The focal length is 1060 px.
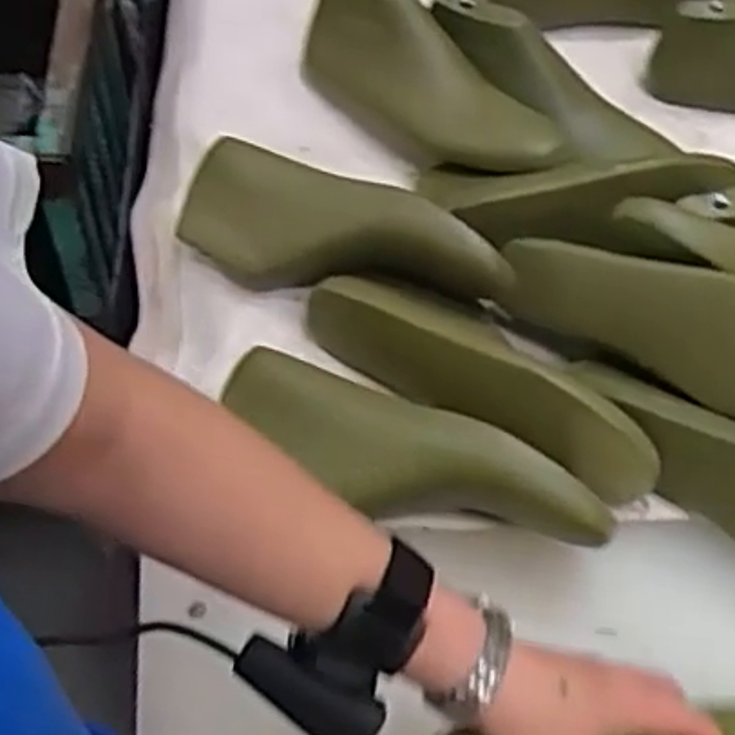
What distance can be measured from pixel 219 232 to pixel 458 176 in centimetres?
17.6

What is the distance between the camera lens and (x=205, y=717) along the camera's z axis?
1.830 feet

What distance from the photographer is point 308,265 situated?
696 mm

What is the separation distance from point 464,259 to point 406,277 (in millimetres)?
49

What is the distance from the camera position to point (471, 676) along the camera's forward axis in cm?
44.9

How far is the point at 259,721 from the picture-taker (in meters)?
0.56

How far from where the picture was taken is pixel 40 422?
1.103ft

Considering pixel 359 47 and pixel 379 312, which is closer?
pixel 379 312

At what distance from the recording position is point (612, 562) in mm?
638

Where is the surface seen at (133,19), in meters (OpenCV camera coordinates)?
(-0.246, -0.366, 1.102)

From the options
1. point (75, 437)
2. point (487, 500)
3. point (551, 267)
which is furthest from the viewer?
point (551, 267)

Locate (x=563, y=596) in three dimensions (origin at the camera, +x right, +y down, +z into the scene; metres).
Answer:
(0.117, 0.136, 0.633)

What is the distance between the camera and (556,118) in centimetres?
78.7

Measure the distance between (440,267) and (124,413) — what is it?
31.9 centimetres

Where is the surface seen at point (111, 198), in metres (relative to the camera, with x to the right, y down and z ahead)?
(-0.243, -0.162, 1.009)

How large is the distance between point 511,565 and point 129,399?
30.9 centimetres

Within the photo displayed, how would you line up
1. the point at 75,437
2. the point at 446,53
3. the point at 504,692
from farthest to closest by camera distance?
the point at 446,53, the point at 504,692, the point at 75,437

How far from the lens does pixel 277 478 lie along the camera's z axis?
429mm

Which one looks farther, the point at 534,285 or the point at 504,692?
the point at 534,285

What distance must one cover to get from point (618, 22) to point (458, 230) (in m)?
0.40

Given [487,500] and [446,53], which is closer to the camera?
[487,500]

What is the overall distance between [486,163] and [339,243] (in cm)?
13.5

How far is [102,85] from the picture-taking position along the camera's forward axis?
1.01 metres
